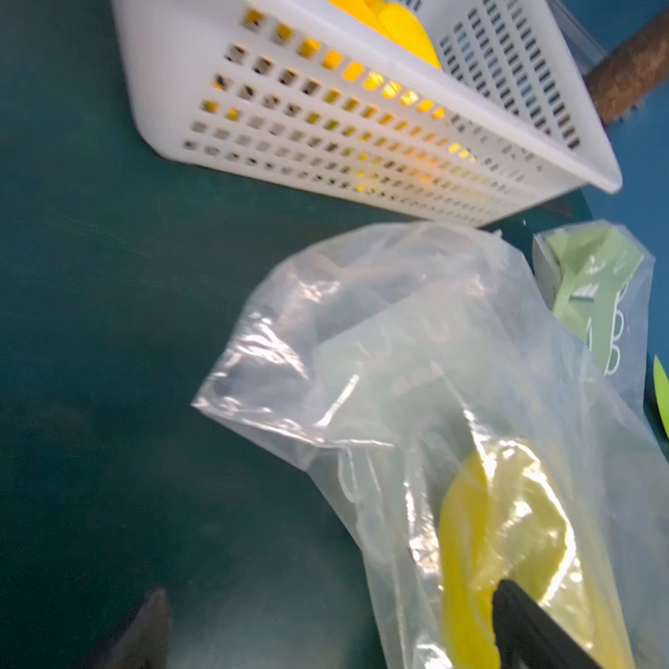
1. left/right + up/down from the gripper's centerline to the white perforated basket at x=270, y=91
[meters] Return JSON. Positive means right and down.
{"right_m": -0.024, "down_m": -0.106}
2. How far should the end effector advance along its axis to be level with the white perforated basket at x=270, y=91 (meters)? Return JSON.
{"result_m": 0.117}
